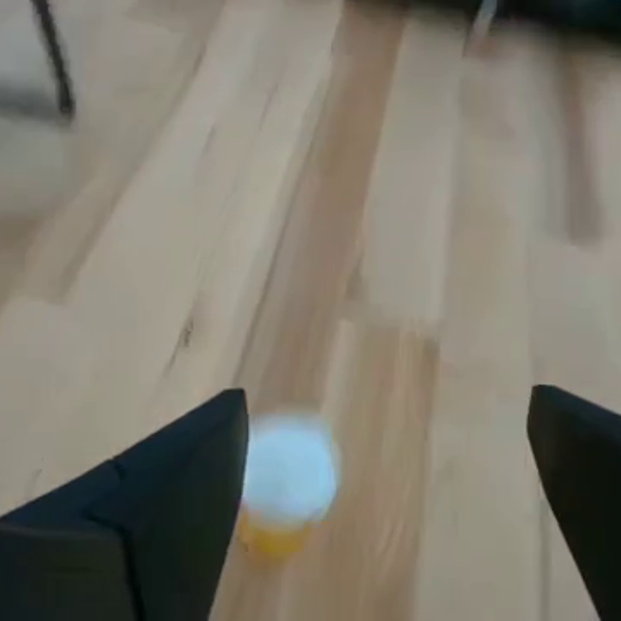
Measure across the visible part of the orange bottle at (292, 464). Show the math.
Physical size ≈ 5.5 cm
Edges: (278, 561), (300, 411)
Size in pixels = √((300 − 278)² + (561 − 411)²) = 152 px
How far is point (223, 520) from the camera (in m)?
0.09
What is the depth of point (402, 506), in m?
0.20
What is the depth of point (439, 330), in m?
0.25
